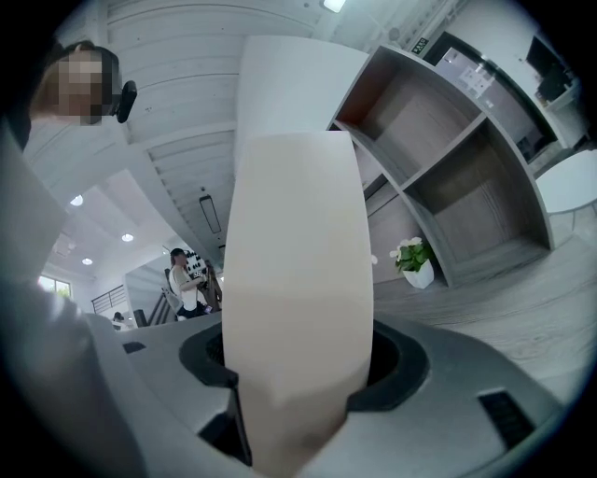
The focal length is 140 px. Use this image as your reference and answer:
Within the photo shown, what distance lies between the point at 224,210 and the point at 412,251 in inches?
129.08

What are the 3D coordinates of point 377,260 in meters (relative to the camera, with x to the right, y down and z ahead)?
(0.327, 0.090, 0.545)

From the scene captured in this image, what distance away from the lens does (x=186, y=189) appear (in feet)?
5.983

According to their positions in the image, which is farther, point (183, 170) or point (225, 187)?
point (225, 187)

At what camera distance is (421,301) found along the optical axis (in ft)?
0.925

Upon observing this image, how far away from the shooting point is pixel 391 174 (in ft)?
0.964

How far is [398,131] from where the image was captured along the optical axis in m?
0.308

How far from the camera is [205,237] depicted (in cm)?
333.5

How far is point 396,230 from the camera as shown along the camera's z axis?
17.04 inches

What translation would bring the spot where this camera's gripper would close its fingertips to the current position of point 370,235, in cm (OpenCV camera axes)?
(29.4, -6.5, 42.5)

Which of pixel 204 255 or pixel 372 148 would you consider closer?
pixel 372 148

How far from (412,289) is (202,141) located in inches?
92.14

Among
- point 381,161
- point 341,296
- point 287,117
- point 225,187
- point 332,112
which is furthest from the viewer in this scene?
point 225,187

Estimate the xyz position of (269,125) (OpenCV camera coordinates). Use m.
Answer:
(-0.216, -0.811, 0.843)

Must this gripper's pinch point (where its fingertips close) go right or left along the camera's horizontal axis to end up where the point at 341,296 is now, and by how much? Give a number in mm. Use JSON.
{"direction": "right", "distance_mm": 25}

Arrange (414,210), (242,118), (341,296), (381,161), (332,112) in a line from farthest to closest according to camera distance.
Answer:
(242,118) → (332,112) → (381,161) → (414,210) → (341,296)

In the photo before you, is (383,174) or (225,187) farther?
(225,187)

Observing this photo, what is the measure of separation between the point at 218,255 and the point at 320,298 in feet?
18.131

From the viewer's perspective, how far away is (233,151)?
175.4 cm

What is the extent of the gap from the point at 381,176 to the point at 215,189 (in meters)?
2.625

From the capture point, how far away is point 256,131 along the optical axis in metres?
1.003

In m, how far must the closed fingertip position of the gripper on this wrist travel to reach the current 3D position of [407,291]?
0.447

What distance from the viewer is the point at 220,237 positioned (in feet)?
12.368

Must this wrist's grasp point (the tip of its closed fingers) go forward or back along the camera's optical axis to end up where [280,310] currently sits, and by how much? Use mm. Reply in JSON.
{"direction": "back", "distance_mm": 50}

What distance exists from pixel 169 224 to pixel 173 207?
0.997ft

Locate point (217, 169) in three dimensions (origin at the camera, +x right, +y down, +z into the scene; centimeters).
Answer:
(-126.7, -107.8, 189.5)

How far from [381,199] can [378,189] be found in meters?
0.034
